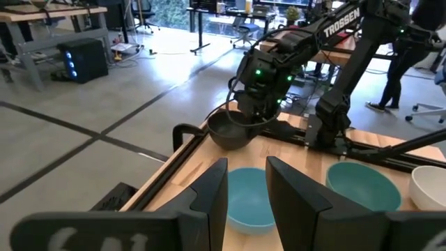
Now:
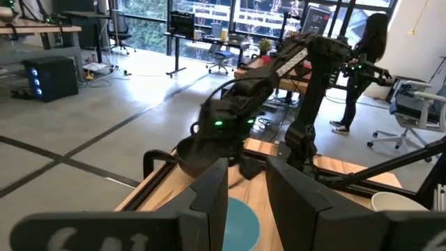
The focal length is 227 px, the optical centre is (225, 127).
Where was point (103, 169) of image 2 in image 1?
[136, 145]
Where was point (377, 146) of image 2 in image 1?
[417, 120]
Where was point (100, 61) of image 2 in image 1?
[126, 42]
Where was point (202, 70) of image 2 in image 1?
[226, 45]
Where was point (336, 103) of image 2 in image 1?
[371, 75]
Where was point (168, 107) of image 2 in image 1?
[193, 85]
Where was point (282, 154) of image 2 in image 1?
[312, 127]
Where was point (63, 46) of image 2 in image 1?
[91, 28]
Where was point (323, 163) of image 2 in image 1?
[357, 136]
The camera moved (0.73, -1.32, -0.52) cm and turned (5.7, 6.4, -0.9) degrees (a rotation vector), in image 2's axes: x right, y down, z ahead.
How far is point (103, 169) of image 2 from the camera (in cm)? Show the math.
In image 1: (136, 145)
Lens distortion: small
Without the rotation = (136, 145) rotated by (-5.7, -6.4, 0.9) degrees = (103, 168)
Parallax in y = 168 - 169 = -1 px, too small to triangulate
Depth: about 192.9 cm
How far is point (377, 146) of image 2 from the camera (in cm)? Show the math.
In image 1: (417, 120)
Lens distortion: small
Without the rotation = (417, 120) rotated by (-5.7, -6.4, 0.9) degrees = (377, 145)
Parallax in y = 145 - 146 = -1 px, too small to triangulate
Depth: about 295.9 cm
